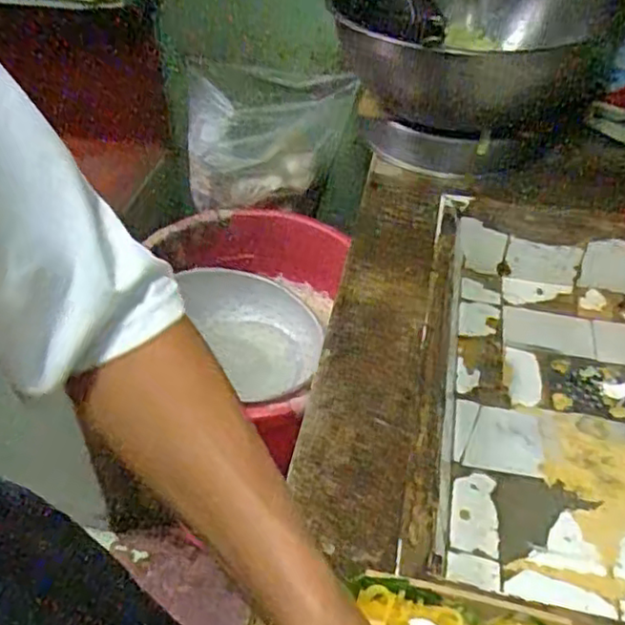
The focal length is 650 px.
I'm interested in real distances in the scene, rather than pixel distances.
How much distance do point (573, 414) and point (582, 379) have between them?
0.231 ft

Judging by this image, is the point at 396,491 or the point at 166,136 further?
the point at 166,136

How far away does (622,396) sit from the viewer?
834 mm

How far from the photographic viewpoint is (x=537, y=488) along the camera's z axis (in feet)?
2.419

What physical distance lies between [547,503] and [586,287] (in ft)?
1.244

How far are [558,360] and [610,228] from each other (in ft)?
0.707

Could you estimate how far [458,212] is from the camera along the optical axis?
3.224ft

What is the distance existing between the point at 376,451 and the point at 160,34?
89.9 cm

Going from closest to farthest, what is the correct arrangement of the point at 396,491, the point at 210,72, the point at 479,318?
the point at 396,491 → the point at 479,318 → the point at 210,72

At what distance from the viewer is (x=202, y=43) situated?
1.173 metres

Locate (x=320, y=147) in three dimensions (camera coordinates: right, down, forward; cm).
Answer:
(1.4, -30.3, 119.8)

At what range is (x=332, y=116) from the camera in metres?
1.143

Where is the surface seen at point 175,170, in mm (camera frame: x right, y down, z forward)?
(-278, -288, 1318)

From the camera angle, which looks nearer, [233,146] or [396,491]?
[396,491]

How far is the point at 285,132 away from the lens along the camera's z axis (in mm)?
1208

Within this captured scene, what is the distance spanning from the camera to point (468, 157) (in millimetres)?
1010

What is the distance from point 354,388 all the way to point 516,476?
22.0cm

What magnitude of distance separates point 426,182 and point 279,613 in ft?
2.536

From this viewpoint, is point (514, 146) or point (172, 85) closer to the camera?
point (514, 146)

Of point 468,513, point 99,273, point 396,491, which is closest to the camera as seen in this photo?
point 99,273

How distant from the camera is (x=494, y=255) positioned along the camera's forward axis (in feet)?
3.203

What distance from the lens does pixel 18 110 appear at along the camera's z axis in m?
0.272

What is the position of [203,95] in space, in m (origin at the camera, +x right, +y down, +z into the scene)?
(-0.205, -0.407, 1.223)
